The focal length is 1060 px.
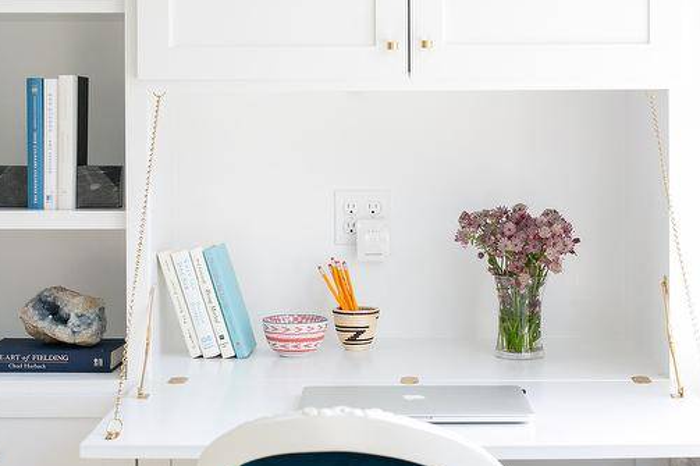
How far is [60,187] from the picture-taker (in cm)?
195

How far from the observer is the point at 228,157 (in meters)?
2.25

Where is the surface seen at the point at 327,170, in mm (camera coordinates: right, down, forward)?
(-47, -133, 2257)

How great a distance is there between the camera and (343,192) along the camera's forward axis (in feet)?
7.39

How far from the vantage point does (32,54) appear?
2.22 m

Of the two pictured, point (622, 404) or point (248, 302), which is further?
point (248, 302)

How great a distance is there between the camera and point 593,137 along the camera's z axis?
226 centimetres

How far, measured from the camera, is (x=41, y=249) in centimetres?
225

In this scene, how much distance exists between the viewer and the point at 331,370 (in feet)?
6.59

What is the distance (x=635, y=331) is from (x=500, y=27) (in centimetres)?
75

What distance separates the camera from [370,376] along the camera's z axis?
77.0 inches

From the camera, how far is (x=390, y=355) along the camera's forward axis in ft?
6.98

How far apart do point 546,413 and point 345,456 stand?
0.63 m

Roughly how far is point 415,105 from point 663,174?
55 centimetres

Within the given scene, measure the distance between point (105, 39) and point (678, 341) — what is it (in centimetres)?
129

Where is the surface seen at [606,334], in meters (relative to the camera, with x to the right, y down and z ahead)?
(0.55, 0.22, 2.28)

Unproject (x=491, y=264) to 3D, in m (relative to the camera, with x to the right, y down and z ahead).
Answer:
(0.28, 0.06, 2.09)

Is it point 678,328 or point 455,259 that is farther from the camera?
point 455,259

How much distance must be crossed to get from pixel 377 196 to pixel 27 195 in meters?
0.72

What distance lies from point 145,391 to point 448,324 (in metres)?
0.73
